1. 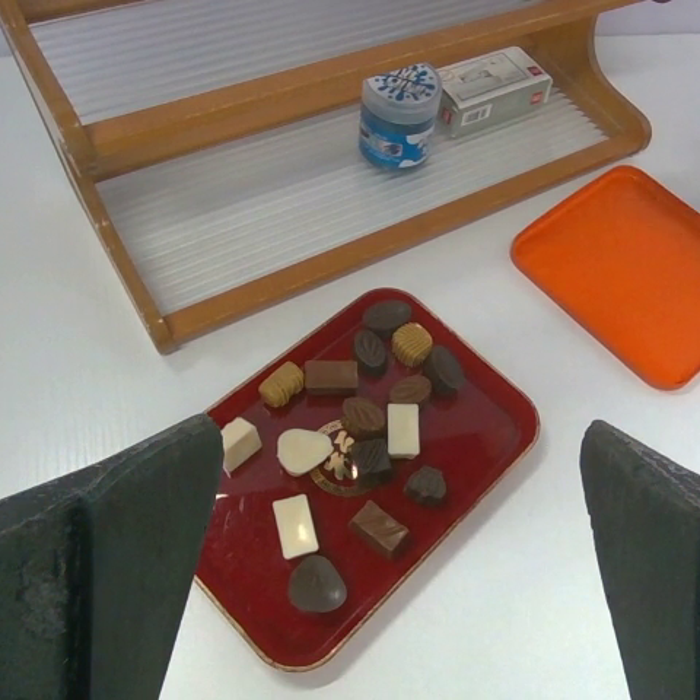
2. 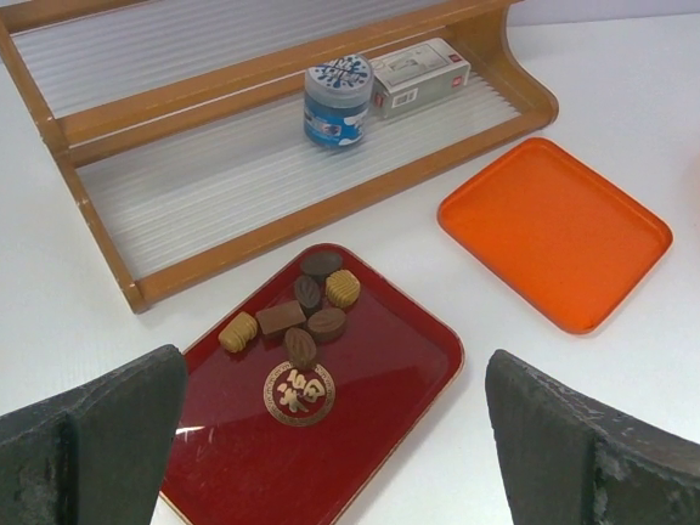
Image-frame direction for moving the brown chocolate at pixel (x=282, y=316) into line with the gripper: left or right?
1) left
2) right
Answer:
2
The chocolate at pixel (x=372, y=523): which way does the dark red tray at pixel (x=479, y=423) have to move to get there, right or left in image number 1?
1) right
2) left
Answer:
2
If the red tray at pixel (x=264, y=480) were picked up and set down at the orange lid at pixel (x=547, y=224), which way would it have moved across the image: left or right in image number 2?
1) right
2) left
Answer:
1
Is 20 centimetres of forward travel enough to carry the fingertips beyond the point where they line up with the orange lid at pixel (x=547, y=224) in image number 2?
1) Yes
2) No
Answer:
2
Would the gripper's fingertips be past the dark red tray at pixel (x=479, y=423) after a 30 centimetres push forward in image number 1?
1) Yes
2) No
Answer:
1
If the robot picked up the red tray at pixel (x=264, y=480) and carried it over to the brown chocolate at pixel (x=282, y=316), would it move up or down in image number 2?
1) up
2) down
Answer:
1
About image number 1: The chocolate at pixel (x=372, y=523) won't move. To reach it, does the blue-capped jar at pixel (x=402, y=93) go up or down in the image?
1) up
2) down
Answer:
2
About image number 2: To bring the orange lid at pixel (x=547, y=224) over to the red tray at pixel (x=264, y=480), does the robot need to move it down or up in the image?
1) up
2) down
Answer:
2
